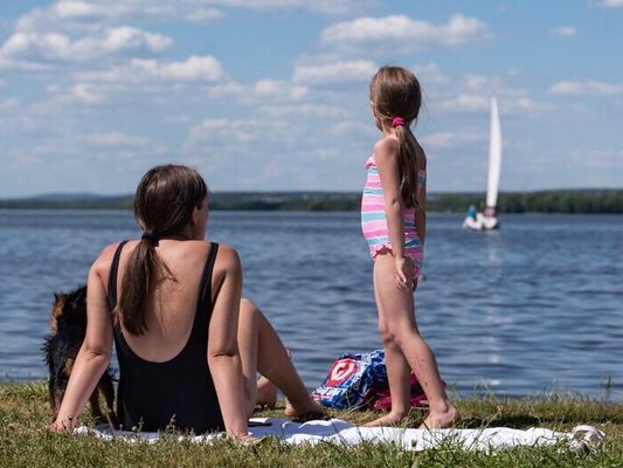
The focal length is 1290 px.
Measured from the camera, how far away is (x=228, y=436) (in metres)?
5.57

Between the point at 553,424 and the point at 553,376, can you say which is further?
the point at 553,376

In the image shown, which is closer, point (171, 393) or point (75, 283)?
point (171, 393)

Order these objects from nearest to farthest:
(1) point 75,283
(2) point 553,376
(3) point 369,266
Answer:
(2) point 553,376 < (1) point 75,283 < (3) point 369,266

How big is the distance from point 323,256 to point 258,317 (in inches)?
1631

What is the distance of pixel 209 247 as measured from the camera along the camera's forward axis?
229 inches

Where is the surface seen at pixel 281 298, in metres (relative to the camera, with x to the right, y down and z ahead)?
(-0.59, 1.27, 25.15)

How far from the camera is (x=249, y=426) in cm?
630

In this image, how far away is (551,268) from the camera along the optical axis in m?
39.4

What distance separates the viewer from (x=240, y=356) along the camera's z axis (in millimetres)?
6022

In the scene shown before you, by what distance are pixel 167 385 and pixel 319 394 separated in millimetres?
1947

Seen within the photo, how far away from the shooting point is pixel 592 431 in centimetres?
560

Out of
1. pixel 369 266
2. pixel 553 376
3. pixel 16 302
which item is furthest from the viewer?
pixel 369 266

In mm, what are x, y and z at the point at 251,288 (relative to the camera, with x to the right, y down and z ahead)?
(-1329, 1212, 28778)

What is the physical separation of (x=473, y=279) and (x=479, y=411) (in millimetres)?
26932

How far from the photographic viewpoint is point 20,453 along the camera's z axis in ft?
17.2

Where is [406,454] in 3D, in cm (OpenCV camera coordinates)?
(38, 89, 517)

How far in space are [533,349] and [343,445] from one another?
10917 mm

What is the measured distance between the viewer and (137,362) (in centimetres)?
594

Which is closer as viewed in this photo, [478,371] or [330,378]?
[330,378]

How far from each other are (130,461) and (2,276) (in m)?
27.8

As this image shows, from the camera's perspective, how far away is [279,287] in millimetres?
29059

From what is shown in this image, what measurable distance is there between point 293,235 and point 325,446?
7306 cm
